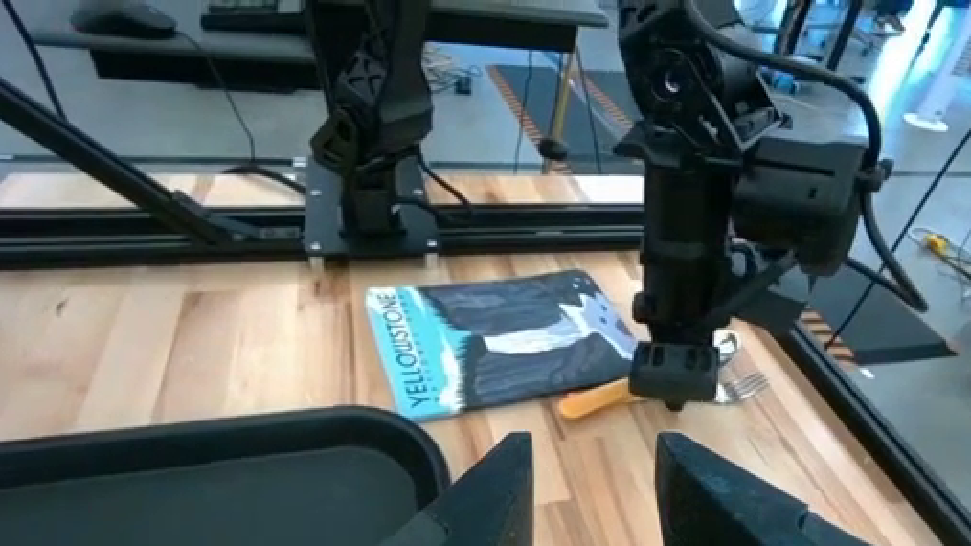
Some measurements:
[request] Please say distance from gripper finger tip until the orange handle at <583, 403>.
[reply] Looks like 37.0 cm.
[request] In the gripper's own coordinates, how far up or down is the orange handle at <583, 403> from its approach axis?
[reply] It's 15.2 cm down in the gripper's frame.
